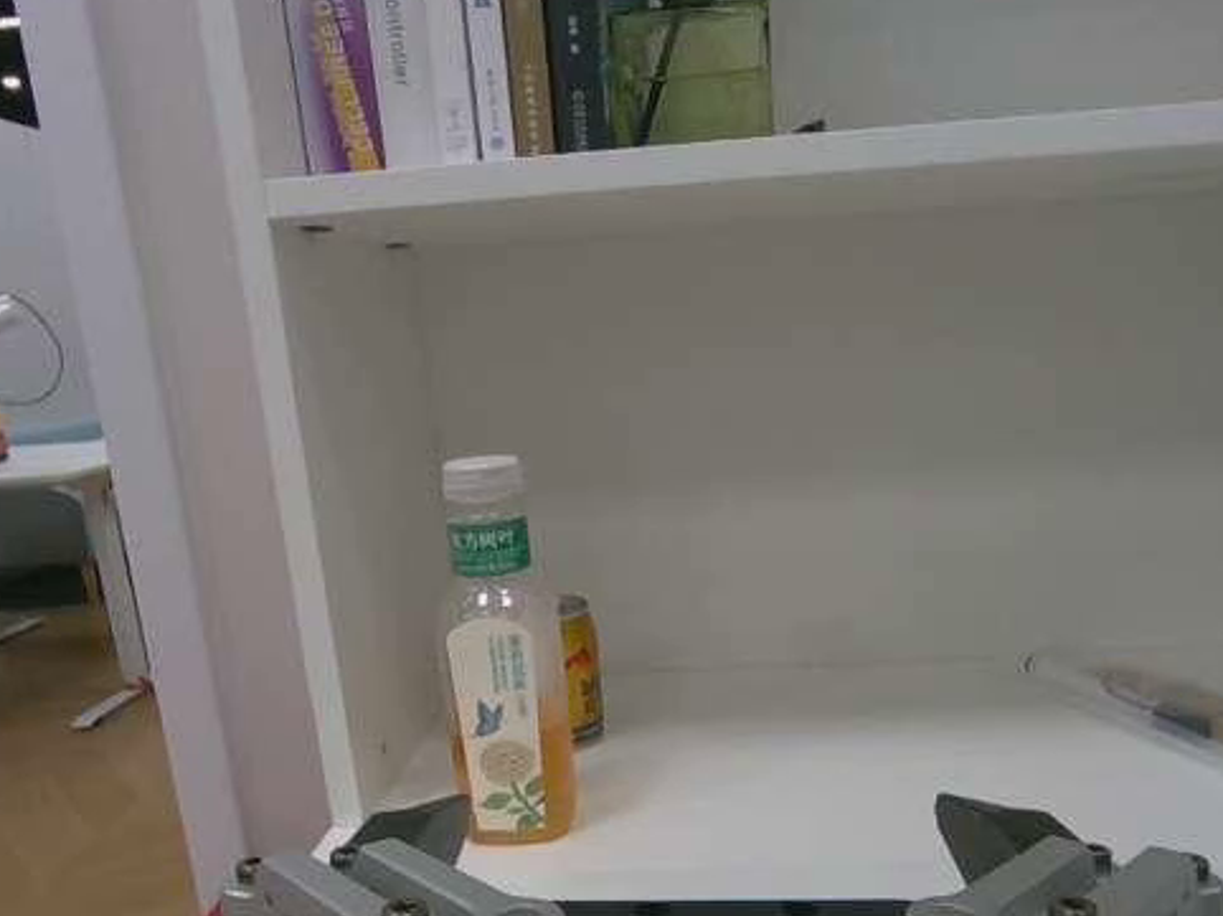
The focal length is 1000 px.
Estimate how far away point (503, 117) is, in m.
0.510
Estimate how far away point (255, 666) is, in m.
0.804
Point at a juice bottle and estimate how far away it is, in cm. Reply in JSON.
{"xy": [501, 620], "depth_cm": 50.0}
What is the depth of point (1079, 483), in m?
0.724
